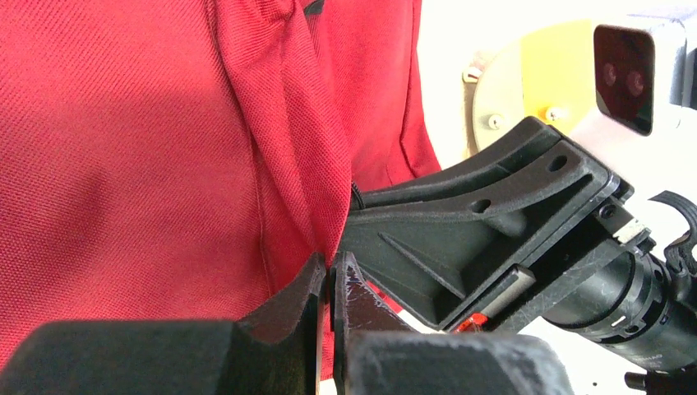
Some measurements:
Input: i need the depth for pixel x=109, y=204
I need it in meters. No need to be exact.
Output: 0.12 m
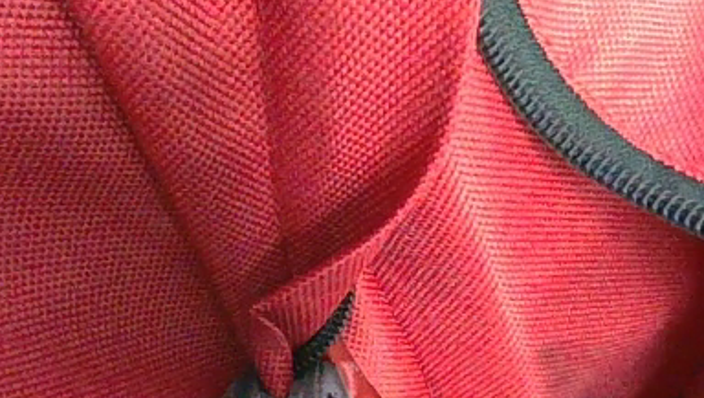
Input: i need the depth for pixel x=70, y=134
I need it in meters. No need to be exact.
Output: 0.11 m
